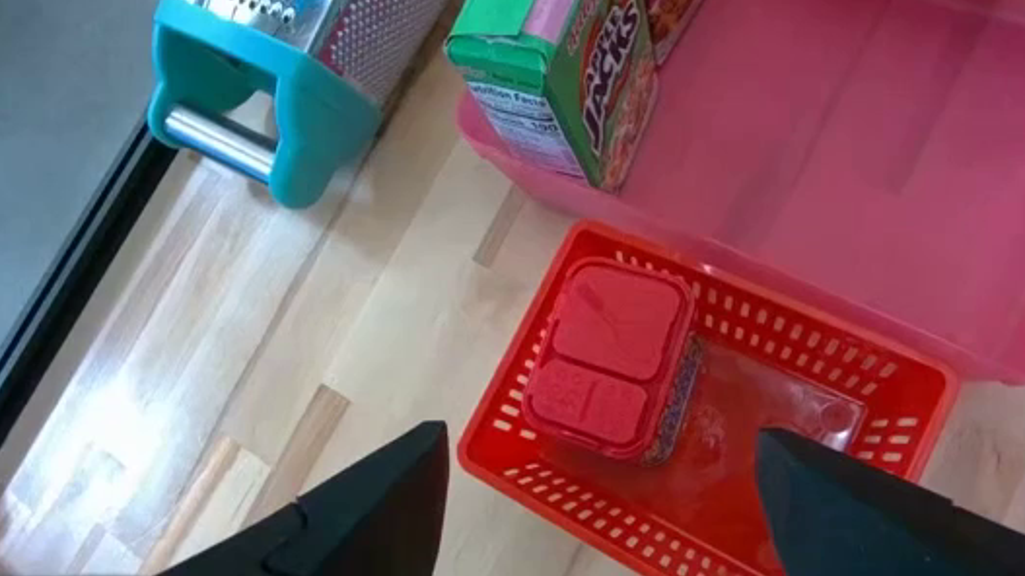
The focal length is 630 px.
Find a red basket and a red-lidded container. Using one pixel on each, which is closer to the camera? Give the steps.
Red basket: at (671, 516), depth ≈ 27.8 cm
Red-lidded container: at (621, 318), depth ≈ 21.7 cm
Comparison: 21.7 < 27.8
Answer: red-lidded container
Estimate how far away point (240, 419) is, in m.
0.350
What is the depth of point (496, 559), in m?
0.295
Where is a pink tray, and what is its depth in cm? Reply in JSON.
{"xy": [901, 156], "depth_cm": 28.7}
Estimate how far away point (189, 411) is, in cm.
36.0
